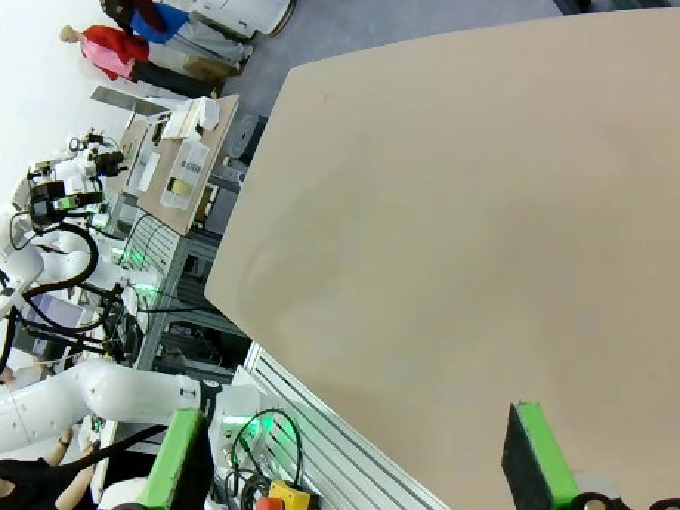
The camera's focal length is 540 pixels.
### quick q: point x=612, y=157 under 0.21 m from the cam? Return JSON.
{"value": false}

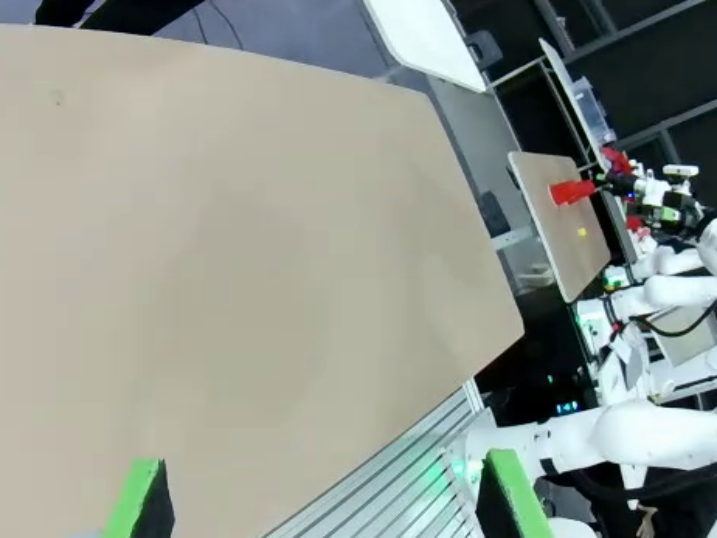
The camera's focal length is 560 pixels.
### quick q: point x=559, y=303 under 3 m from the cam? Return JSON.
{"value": true}

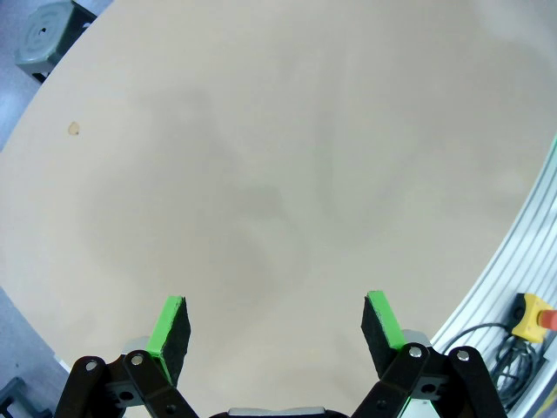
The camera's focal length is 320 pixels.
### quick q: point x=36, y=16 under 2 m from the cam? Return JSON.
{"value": true}

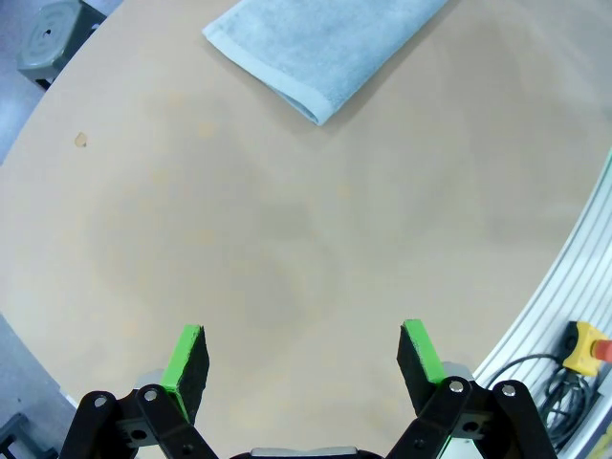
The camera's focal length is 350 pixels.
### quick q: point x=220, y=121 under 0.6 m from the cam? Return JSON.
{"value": true}

